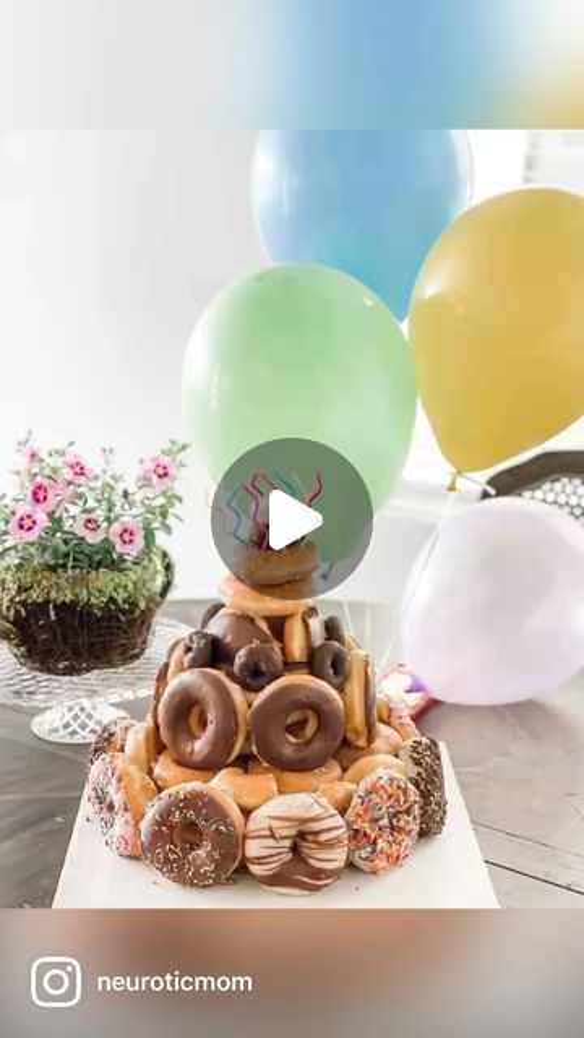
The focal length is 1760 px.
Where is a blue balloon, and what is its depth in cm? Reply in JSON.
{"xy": [359, 200], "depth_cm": 192.8}
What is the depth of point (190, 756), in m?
1.717
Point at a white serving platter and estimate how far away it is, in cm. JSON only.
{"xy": [356, 889], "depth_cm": 165.9}
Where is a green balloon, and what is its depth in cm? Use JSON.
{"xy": [300, 373], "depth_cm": 173.9}
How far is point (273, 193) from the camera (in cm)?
197.5
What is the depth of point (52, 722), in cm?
193.1
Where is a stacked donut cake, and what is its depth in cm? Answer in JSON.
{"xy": [265, 756], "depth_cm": 170.2}
